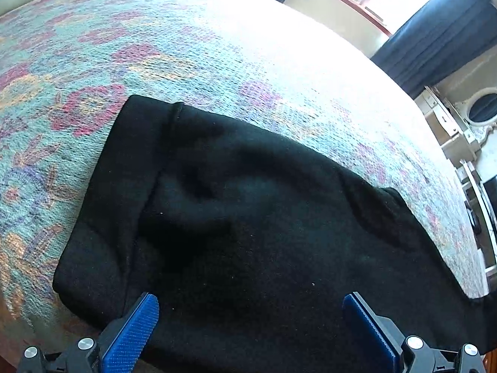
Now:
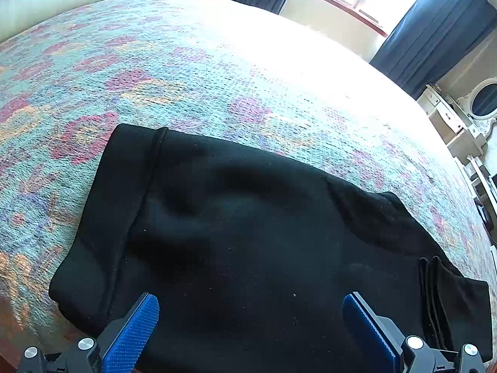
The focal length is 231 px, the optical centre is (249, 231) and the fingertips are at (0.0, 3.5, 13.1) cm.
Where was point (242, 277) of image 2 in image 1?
[260, 264]
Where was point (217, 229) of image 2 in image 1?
[232, 213]
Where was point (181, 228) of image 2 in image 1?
[197, 211]
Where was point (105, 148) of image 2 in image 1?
[115, 119]
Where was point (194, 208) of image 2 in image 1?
[210, 189]
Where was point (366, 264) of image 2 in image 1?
[373, 257]
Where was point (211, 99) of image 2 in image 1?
[222, 80]
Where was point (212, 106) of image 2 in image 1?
[223, 86]
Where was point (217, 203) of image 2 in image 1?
[234, 185]
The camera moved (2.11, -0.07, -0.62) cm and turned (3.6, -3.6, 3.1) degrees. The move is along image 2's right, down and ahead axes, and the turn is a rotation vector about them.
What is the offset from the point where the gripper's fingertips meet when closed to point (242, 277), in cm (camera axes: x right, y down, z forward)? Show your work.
In image 1: (260, 264)
Lens distortion: small
With the camera's turn undone = (260, 264) rotated by (-3.6, 3.6, -3.1) degrees = (277, 278)
Shift in x = 277 - 242 = 35 px
Pixels from centre = 277 - 249 = 28 px
Depth = (focal length · move right - pixels from centre · move ahead) / shift = (231 · 2.11 - 28 · (-0.62)) / 35 = (487.41 - (-17.36)) / 35 = 504.77 / 35 = 14.4 cm
Right of the camera = (x - centre x) · depth / focal length = (242 - 249) · 14.4 / 231 = -0.4 cm
Down from the camera = (y - centre y) · depth / focal length = (277 - 231) · 14.4 / 231 = 2.9 cm
Offset = (right, down, depth) - fingertips = (-0.4, 2.9, 14.4) - (0.0, 3.5, 13.1) = (-0.4, -0.6, 1.3) cm
Between the fingers? maybe
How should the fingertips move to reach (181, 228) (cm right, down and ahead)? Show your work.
In image 1: (197, 211)
Lens distortion: small
With the camera's turn undone = (197, 211) rotated by (-3.6, 3.6, -3.1) degrees = (212, 228)
Shift in x = 212 - 181 = 31 px
Pixels from centre = 212 - 249 = -37 px
Depth = (focal length · move right - pixels from centre · move ahead) / shift = (231 · 2.11 - (-37) · (-0.62)) / 31 = (487.41 - 22.94) / 31 = 464.47 / 31 = 15.0 cm
Right of the camera = (x - centre x) · depth / focal length = (181 - 249) · 15.0 / 231 = -4.4 cm
Down from the camera = (y - centre y) · depth / focal length = (228 - 231) · 15.0 / 231 = -0.2 cm
Offset = (right, down, depth) - fingertips = (-4.4, -0.2, 15.0) - (0.0, 3.5, 13.1) = (-4.4, -3.7, 1.9) cm
Between the fingers? no
